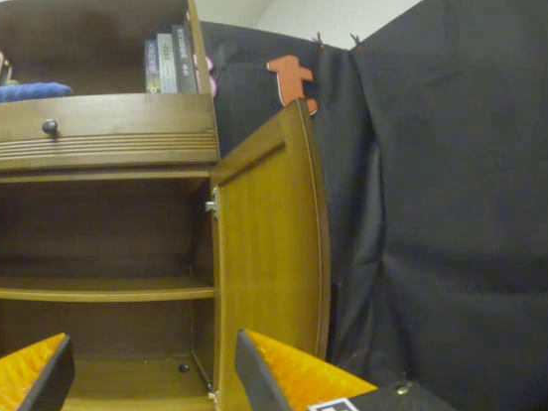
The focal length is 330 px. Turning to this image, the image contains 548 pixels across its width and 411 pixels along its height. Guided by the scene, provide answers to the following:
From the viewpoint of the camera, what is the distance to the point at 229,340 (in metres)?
0.471

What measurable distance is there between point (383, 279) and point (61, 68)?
4.645 feet

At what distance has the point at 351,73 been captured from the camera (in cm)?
131.7

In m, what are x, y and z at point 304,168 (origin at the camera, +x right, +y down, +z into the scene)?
(0.028, -0.036, 0.279)

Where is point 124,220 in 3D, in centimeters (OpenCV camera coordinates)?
(-39.1, 4.8, 77.1)

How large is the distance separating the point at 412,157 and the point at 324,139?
34.6 cm

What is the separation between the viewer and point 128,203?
776mm

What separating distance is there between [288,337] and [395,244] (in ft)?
3.060

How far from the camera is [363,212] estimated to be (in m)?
1.162

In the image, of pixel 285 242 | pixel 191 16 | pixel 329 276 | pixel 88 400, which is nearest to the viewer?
pixel 329 276

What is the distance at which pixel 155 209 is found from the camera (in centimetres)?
80.8

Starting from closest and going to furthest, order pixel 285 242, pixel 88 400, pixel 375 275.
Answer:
pixel 285 242 → pixel 88 400 → pixel 375 275

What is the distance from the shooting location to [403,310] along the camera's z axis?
3.411ft

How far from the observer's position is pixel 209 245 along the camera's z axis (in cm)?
58.4

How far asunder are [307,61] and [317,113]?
29.0cm

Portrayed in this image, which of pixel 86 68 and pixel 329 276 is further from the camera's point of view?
pixel 86 68

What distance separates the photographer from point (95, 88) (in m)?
0.830

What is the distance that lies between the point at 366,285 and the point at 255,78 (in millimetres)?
931

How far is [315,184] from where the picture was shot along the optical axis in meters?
0.267

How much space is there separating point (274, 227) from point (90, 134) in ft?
1.177

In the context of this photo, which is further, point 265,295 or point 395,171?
point 395,171

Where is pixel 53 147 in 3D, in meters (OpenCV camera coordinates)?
(-0.354, -0.114, 0.421)
